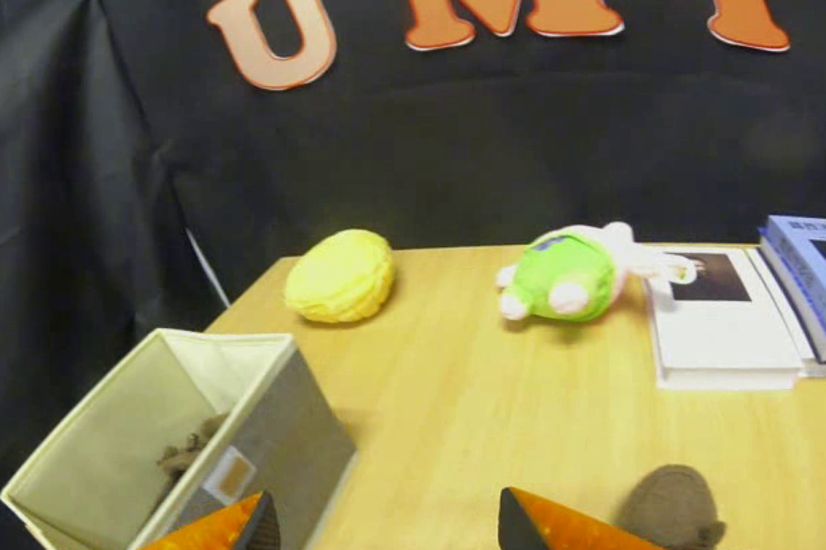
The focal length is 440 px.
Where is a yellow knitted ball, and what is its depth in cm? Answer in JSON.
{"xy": [341, 276], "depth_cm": 58.4}
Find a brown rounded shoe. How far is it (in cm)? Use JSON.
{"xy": [671, 508], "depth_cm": 23.2}
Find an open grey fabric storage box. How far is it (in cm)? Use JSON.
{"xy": [144, 448], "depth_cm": 35.9}
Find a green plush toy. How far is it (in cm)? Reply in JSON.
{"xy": [568, 275], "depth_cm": 42.4}
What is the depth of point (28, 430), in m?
0.713
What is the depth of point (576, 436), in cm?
36.7
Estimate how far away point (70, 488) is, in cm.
28.3
